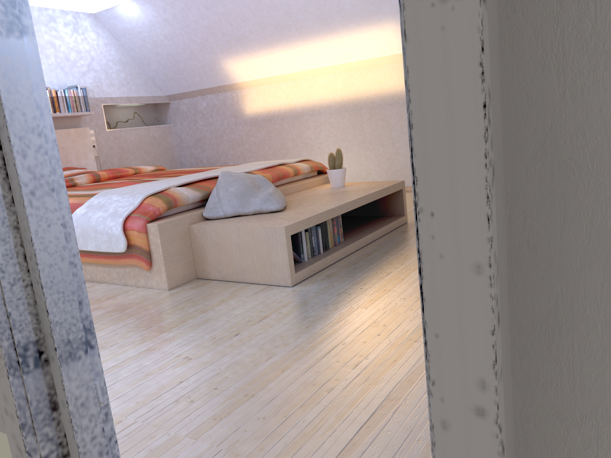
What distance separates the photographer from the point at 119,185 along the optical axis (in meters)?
3.70

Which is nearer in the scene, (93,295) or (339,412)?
(339,412)

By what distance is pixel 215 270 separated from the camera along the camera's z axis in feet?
9.38

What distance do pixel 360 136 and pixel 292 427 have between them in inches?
170

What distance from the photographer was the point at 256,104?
6.01 meters

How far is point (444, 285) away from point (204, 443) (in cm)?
106

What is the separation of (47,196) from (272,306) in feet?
4.53

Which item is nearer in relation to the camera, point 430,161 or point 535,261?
point 430,161

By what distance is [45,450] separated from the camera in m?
1.13

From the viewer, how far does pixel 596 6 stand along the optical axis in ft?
1.77

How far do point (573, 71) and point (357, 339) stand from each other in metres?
1.46

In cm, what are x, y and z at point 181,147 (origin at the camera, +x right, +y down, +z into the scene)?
(-160, -105, 680)

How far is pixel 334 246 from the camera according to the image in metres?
3.09

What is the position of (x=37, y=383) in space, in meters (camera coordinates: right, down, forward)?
(-0.56, 0.32, 1.11)

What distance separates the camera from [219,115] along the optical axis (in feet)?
20.8

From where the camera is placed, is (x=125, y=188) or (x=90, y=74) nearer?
(x=125, y=188)

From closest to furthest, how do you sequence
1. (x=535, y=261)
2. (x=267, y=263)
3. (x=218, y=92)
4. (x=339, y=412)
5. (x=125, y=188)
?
(x=535, y=261) → (x=339, y=412) → (x=267, y=263) → (x=125, y=188) → (x=218, y=92)

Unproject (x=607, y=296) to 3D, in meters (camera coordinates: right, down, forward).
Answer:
(0.34, 0.08, 0.60)

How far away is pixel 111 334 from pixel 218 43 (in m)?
4.11

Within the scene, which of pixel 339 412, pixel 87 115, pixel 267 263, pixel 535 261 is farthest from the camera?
pixel 87 115

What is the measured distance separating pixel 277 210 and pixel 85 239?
1.08m

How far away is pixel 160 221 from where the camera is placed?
279 cm

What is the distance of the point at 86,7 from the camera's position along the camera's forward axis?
571 centimetres
